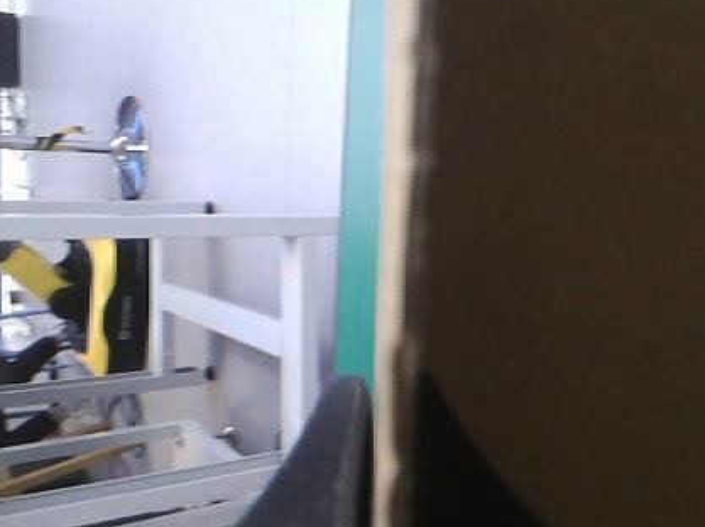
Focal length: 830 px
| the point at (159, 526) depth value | 189cm |
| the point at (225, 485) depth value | 194cm |
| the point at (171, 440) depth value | 276cm |
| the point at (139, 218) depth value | 169cm |
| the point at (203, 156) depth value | 274cm |
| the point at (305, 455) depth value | 9cm |
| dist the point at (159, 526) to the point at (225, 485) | 16cm |
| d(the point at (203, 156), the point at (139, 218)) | 109cm |
